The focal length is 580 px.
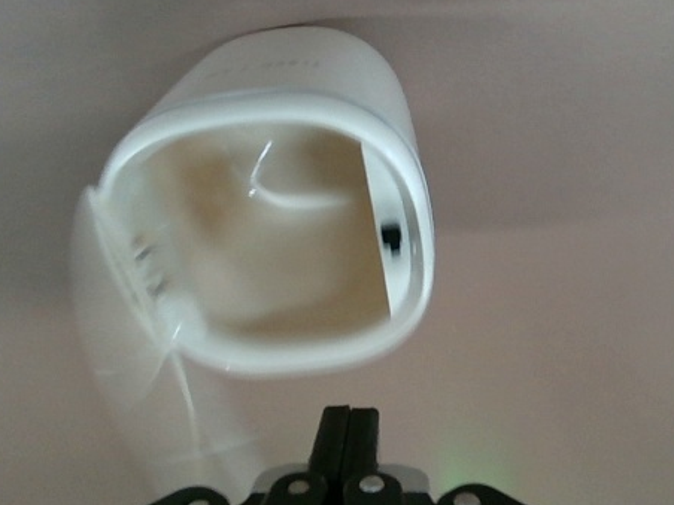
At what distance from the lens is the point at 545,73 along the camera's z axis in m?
0.327

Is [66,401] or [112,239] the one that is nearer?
[112,239]

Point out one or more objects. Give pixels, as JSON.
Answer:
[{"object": "lid", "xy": [133, 329]}]

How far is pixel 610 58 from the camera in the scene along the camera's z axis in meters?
0.319

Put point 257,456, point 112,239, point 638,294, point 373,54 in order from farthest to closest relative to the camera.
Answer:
1. point 257,456
2. point 638,294
3. point 373,54
4. point 112,239

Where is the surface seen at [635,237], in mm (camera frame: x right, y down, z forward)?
(213, -10, 390)

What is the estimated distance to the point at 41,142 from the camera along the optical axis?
37.3cm

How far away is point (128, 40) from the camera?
1.089 ft

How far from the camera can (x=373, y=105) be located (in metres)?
0.226

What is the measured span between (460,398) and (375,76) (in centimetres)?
32.1

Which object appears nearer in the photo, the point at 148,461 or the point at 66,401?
the point at 66,401

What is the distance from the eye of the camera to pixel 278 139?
0.358 meters

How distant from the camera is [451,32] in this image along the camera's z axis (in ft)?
1.040

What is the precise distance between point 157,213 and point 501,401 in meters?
0.368

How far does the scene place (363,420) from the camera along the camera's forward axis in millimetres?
141

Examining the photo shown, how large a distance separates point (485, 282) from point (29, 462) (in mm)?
456

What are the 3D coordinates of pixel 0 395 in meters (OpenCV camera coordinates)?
(-0.282, 0.120, 0.515)

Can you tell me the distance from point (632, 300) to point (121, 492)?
50.8 cm
